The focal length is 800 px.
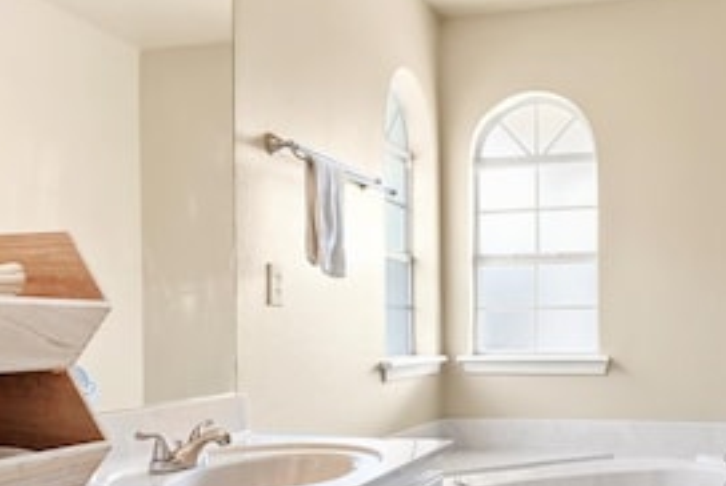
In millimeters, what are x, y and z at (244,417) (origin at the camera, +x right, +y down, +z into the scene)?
(-303, 467, 2147)

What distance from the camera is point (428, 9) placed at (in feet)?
12.0

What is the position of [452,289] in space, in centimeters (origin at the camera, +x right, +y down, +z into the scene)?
(42, 22, 368)

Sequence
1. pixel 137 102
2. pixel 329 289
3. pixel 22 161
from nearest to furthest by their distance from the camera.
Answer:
pixel 22 161 < pixel 137 102 < pixel 329 289

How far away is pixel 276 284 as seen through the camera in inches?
93.6

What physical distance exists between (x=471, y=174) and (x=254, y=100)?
1.63 m

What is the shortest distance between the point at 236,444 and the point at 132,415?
230 mm

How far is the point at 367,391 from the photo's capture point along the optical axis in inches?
115

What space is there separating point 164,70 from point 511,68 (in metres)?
2.08

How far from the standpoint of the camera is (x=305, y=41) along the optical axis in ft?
8.44

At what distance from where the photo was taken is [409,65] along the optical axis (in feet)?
11.2

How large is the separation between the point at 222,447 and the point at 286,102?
43.5 inches

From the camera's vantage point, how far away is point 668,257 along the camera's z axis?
3312 mm

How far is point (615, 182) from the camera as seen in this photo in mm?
3443

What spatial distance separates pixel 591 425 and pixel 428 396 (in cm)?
72

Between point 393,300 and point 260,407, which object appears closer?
point 260,407

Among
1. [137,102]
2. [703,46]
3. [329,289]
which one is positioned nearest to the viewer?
[137,102]

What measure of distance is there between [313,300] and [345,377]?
13.5 inches

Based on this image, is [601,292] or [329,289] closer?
[329,289]

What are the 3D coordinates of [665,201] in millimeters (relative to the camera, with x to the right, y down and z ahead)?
(1310, -178, 3338)

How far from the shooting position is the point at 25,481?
1.08 metres

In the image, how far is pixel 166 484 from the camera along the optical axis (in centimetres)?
147

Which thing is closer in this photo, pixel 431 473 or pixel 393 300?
pixel 431 473
